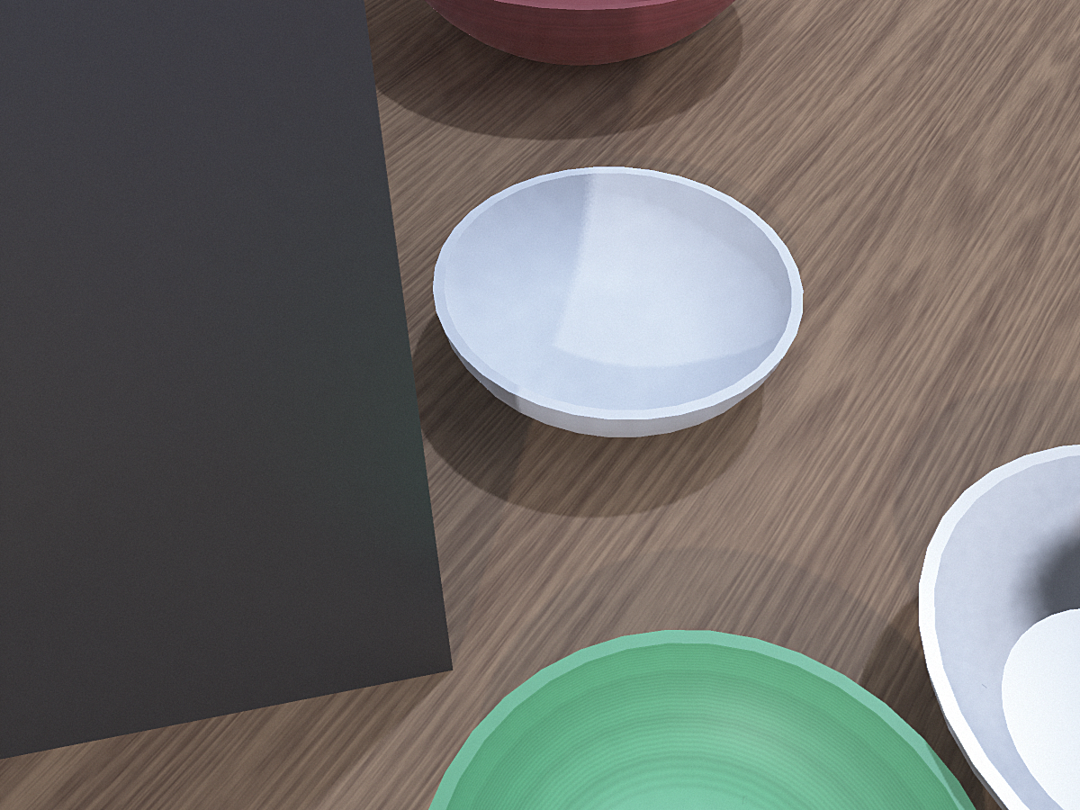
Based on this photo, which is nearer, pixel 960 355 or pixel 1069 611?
pixel 1069 611

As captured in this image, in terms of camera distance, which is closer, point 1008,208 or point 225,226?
point 225,226

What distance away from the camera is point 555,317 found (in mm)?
303

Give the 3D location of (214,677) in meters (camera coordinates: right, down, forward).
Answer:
(-0.068, 0.057, 0.214)

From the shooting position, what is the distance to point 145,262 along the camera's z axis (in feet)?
0.433

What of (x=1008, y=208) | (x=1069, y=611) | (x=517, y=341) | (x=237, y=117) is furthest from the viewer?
(x=1008, y=208)

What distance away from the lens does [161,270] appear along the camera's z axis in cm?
13.4

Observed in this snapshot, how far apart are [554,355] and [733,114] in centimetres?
14.3

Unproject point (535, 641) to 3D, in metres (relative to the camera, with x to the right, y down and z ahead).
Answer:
(-0.001, 0.055, 0.239)

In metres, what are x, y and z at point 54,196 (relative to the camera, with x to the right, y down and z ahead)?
(-0.058, -0.025, 0.122)

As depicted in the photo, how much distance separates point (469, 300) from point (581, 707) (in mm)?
125

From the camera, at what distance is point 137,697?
0.701 ft

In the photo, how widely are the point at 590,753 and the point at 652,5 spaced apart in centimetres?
24.4

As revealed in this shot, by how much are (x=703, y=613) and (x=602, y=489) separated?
1.68 inches

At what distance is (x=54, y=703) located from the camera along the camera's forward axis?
20.8 cm

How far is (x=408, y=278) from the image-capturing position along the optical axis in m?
0.320

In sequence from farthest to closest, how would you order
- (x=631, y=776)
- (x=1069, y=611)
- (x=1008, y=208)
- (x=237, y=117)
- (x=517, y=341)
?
(x=1008, y=208) > (x=517, y=341) > (x=1069, y=611) > (x=631, y=776) > (x=237, y=117)

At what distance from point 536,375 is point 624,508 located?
0.048 m

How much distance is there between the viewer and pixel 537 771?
0.207 metres

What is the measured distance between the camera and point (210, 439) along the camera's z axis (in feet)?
0.524

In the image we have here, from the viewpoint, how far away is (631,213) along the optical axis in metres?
0.314

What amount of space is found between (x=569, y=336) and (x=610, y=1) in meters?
0.194
